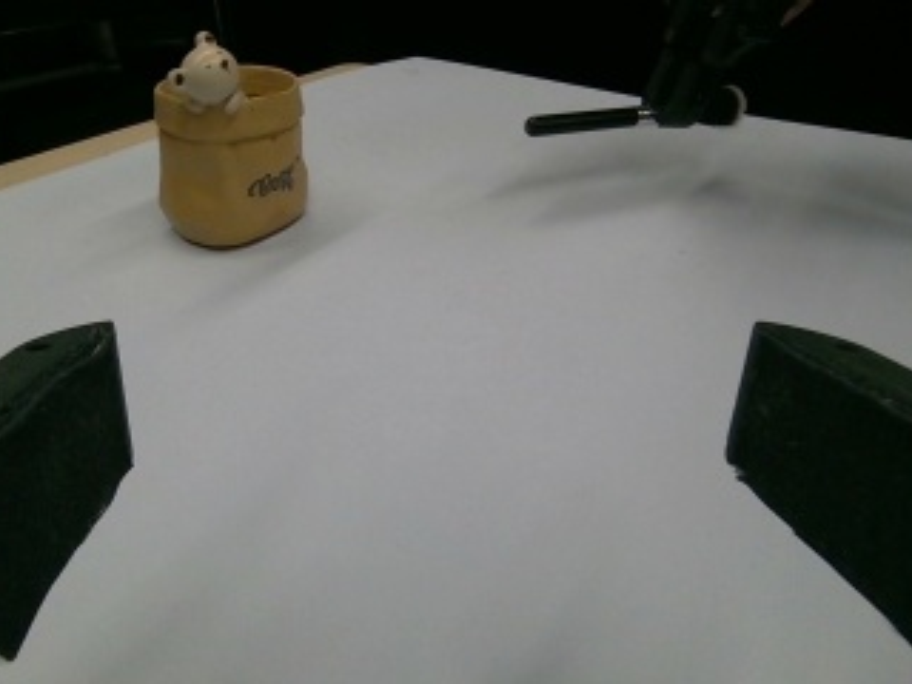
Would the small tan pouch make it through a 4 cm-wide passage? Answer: no
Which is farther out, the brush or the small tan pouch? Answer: the brush
